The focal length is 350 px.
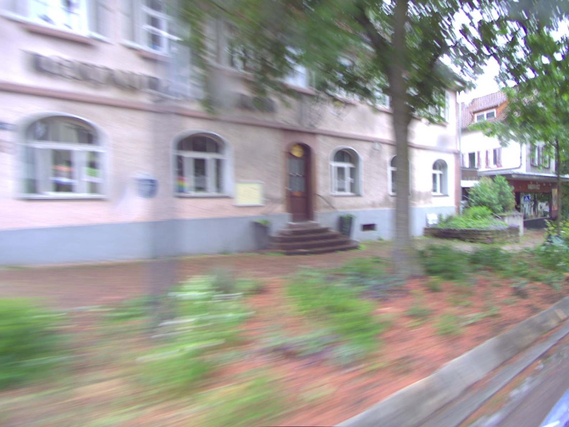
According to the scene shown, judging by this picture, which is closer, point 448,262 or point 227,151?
point 448,262

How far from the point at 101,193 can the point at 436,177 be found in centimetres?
1505

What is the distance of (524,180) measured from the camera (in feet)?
72.5

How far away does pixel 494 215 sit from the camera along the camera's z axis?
48.5ft

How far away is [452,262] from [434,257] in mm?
286

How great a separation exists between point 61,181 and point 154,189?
7757mm

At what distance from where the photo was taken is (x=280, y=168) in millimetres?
11026

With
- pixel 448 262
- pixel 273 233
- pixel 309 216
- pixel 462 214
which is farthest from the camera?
pixel 462 214

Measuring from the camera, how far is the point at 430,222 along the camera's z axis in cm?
1581

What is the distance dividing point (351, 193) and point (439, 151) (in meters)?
6.17

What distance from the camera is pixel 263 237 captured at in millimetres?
10151

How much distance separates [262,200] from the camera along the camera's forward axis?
1062 centimetres

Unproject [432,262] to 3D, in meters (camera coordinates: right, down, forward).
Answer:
(2.46, 0.79, 5.77)

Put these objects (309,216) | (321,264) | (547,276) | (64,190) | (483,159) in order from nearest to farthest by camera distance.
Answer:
(547,276) < (321,264) < (309,216) < (64,190) < (483,159)

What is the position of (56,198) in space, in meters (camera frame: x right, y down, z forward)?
(-4.81, -0.31, 7.66)

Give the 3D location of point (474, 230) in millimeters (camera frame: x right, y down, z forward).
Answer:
(7698, 674, 13942)

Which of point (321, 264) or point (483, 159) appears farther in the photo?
point (483, 159)

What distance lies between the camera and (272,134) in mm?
10841

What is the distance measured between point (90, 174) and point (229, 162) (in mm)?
3446

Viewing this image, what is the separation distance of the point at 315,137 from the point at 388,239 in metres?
4.77

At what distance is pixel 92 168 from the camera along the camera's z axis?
27.4ft

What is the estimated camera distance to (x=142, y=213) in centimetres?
867

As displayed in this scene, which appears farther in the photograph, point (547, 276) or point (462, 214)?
point (462, 214)
